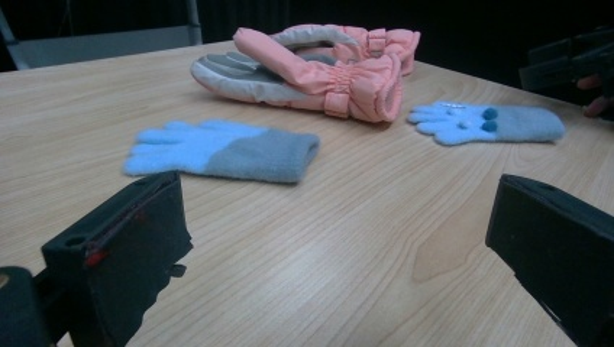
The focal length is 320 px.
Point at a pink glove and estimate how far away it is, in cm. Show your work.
Location: (359, 45)
Opposite edges: (285, 29), (413, 53)
Size in pixels = sqrt((413 - 285)^2 + (53 - 29)^2) = 130 px
Real size ≈ 16.7 cm
Distance = focal length * real size / size in pixels = 320 * 16.7 / 130 = 41.1 cm
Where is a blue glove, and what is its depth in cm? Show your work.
Location: (461, 123)
Opposite edges: (410, 121), (563, 130)
Size in pixels = sqrt((563 - 410)^2 + (130 - 121)^2) = 153 px
Real size ≈ 13.3 cm
Distance = focal length * real size / size in pixels = 320 * 13.3 / 153 = 27.8 cm
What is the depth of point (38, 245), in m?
0.161
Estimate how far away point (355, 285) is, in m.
0.152
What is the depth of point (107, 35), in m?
1.394
